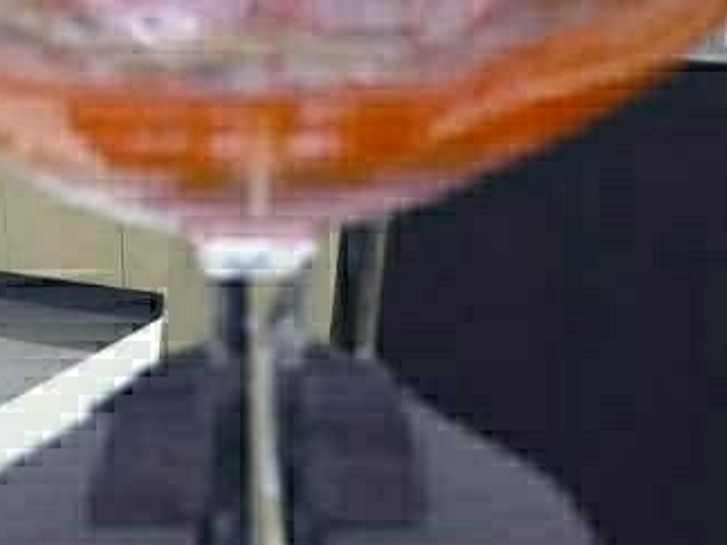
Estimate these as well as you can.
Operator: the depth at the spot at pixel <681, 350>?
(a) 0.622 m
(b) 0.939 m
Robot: a
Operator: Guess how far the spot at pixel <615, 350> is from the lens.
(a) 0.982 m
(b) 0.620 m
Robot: b
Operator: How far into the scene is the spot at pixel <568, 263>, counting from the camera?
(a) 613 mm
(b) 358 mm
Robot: a
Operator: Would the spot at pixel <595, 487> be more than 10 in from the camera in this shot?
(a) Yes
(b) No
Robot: a
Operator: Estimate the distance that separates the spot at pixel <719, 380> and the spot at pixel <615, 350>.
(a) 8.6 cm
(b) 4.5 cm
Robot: b
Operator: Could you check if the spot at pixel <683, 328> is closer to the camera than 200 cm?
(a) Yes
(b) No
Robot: a
